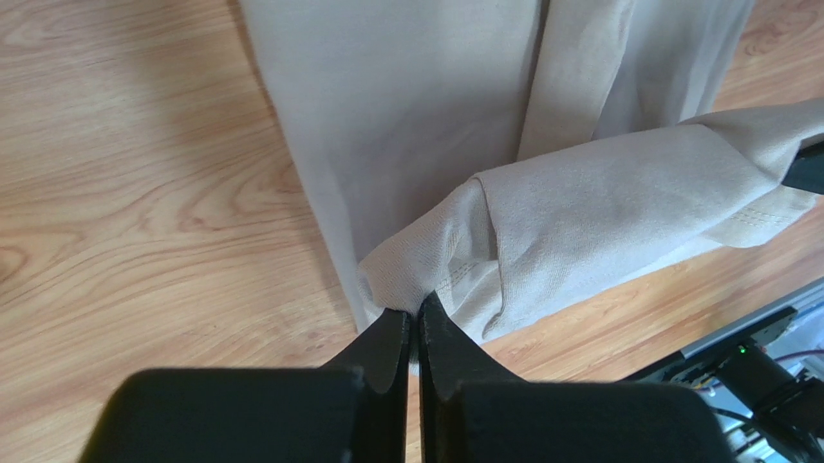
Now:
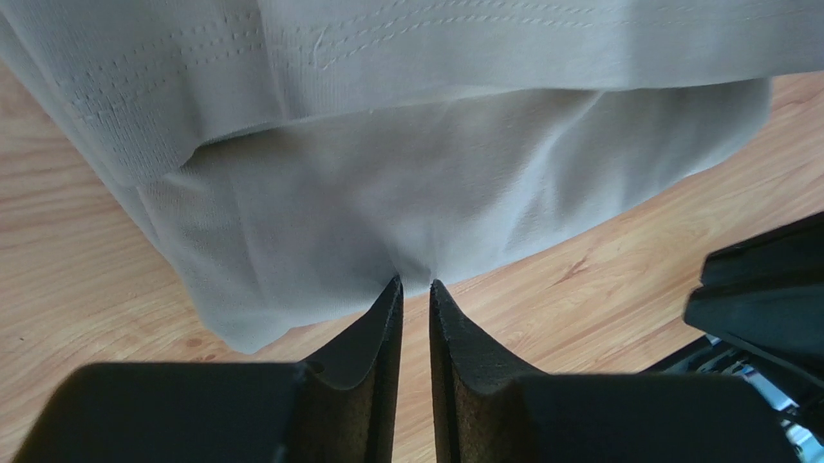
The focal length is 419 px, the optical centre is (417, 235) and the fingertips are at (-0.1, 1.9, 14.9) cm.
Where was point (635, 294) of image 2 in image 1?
[626, 313]
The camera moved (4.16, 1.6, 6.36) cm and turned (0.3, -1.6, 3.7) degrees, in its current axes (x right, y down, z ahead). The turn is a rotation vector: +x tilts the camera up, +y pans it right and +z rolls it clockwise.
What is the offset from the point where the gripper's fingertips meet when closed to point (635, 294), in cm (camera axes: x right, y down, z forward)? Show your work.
Same point in image 1: (626, 313)
Lens distortion: small, but there's too little parallax to triangulate reliably
Depth ≈ 29.1 cm
Right of the camera = (x - centre x) * depth / focal length = (635 - 417) * 29.1 / 419 = 15.1 cm
Down from the camera = (y - centre y) * depth / focal length = (294 - 235) * 29.1 / 419 = 4.1 cm
From the fingertips = (right, down, depth) - fingertips = (15.1, 4.1, 29.1) - (-0.1, 1.9, 14.9) = (15.2, 2.2, 14.2) cm
Would the fingertips close on that exact spot? no
